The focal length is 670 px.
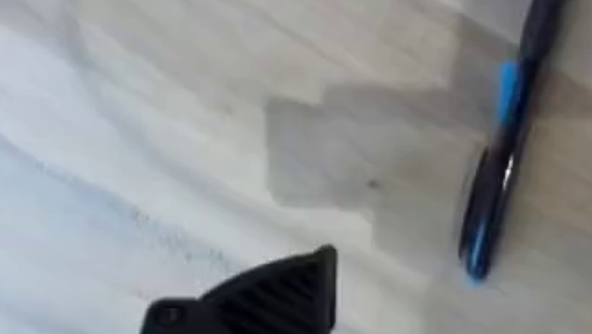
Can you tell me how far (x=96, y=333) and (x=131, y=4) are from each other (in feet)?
0.518

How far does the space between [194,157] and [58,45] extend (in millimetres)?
71

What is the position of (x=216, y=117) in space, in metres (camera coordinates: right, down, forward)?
(-0.033, -0.020, 0.285)

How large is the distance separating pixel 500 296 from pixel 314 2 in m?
0.146

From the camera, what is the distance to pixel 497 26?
0.834 ft

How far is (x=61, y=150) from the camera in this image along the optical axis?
0.994ft

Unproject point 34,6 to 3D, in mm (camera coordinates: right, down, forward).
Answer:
(-105, -64, 286)

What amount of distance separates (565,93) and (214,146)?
143mm

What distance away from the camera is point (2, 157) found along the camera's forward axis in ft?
1.016

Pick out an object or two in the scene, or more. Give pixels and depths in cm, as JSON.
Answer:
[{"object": "slim black pen", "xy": [508, 128], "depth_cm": 26.0}]

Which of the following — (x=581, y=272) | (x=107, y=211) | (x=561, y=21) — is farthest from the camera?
(x=107, y=211)

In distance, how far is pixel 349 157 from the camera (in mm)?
279

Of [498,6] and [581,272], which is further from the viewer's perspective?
[581,272]

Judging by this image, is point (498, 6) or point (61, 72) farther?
point (61, 72)

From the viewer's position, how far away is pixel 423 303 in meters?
0.293

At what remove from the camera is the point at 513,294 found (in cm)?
28.4

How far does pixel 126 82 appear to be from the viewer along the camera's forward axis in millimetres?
288

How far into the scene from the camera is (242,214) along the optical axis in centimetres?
29.6
